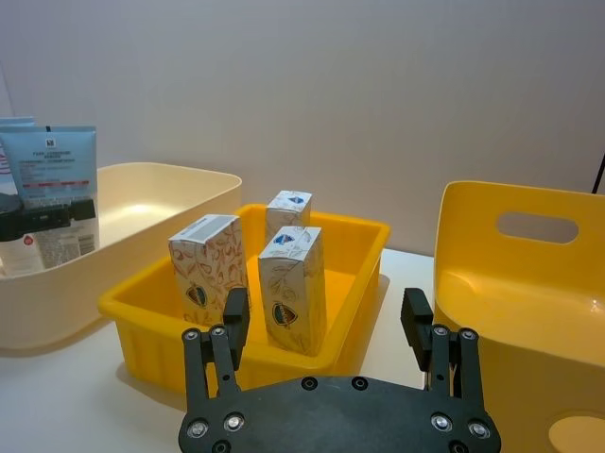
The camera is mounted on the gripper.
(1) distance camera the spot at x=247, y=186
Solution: 58.3 centimetres
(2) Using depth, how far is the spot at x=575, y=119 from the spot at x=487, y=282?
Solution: 20.1 centimetres
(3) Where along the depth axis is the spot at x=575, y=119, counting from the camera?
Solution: 39.3 centimetres
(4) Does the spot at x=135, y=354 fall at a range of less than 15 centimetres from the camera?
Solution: no
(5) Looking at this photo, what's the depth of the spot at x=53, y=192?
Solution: 34.6 centimetres
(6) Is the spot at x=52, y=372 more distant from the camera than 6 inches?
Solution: yes
